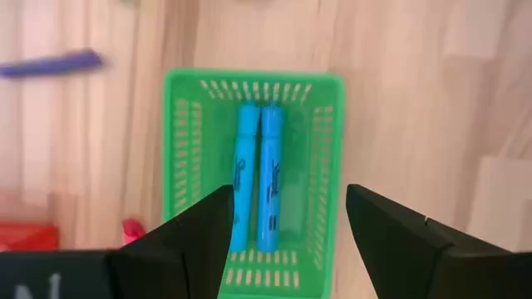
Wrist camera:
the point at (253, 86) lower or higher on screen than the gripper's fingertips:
higher
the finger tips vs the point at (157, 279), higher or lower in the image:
higher
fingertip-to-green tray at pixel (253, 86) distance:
101 mm
